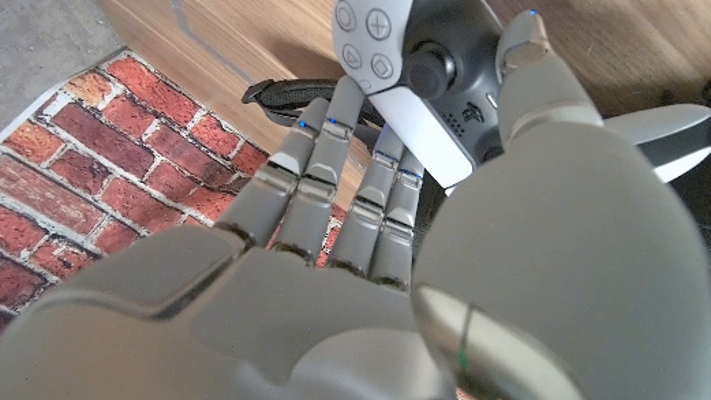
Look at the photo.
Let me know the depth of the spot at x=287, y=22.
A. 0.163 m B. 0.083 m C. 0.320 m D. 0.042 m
C.
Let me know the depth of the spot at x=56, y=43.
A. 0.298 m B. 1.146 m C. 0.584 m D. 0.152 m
C.
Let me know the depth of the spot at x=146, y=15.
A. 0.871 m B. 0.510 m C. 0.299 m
B.
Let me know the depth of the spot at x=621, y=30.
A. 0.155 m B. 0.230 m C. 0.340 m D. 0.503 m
A.
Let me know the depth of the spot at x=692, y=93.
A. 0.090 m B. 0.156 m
B.
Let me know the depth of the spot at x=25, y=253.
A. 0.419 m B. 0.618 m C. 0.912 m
B.
